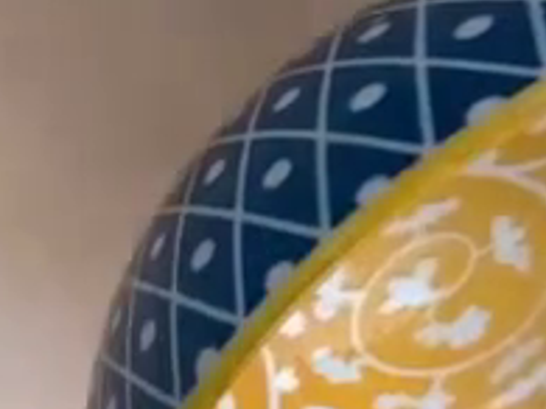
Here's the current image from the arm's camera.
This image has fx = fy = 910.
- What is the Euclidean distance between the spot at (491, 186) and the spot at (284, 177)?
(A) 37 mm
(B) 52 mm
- (B)
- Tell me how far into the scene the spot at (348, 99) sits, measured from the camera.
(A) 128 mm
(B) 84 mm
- (B)
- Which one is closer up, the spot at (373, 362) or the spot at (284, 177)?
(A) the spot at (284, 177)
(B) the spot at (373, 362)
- (A)
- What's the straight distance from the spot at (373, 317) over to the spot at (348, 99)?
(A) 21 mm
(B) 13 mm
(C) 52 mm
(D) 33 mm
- (C)
